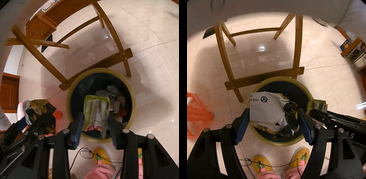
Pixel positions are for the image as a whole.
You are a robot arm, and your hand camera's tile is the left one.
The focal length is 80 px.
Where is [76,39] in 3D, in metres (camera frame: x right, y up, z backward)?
(-0.143, 0.510, -0.759)

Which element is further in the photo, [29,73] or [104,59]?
[29,73]

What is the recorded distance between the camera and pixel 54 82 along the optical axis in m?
0.785

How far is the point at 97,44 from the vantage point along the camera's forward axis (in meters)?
0.639

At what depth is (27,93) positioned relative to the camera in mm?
1093

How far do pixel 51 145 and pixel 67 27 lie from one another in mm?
1295

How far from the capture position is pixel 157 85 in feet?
1.229

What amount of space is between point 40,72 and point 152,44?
1203mm

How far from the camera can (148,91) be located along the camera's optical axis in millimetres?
401

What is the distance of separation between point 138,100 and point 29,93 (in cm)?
133.3

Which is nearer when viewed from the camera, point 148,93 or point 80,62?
point 148,93

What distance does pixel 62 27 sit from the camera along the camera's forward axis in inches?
38.60

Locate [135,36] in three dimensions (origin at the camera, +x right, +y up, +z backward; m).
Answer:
(0.331, 0.409, -0.476)

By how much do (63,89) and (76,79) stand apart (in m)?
0.209

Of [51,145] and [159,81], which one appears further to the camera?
[159,81]

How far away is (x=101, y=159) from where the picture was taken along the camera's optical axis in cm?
41.4

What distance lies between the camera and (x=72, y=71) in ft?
2.332
